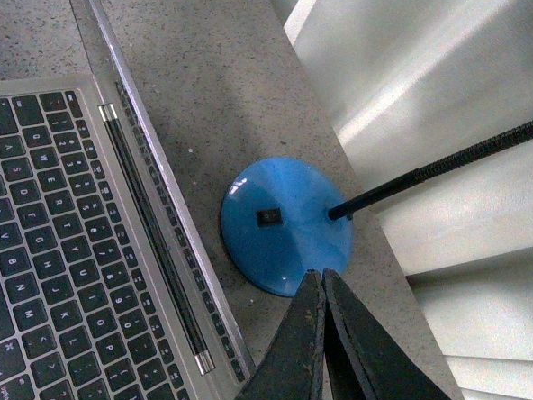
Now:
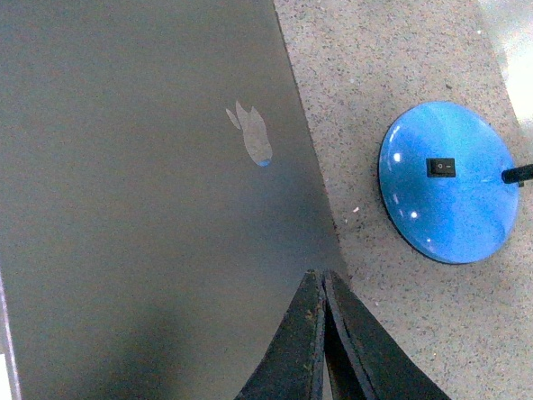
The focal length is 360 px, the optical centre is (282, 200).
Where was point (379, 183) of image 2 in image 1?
[222, 237]
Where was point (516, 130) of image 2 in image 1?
[349, 169]
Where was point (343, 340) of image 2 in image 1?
on the gripper
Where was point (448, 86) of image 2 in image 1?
[283, 142]
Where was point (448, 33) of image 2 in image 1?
[279, 98]
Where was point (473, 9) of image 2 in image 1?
[300, 75]
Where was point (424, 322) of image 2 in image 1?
hidden
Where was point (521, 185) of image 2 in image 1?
[350, 217]
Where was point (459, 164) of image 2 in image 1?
[290, 210]
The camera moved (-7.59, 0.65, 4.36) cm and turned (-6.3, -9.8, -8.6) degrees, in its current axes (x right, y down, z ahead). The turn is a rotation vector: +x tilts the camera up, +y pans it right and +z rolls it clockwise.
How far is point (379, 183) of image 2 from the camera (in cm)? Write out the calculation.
Match in image 1: (222, 237)
Lens distortion: small
With the camera's turn undone = (222, 237) rotated by (6.3, 9.8, 8.6) degrees = (282, 192)
Disparity in x = 282 − 379 = -97 px
Pixels from centre = 282 − 282 = 0 px
Depth = (focal length × move right − pixels from centre × move ahead) ÷ disparity = (360 × (-7.59) − 0 × 4.36) ÷ (-97) = (-2732.4 − 0) ÷ (-97) = -2732.4 ÷ (-97) = 28.2 cm
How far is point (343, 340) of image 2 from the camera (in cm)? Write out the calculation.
Match in image 1: it moves with the camera, so can't triangulate
Estimated depth ≈ 7.8 cm
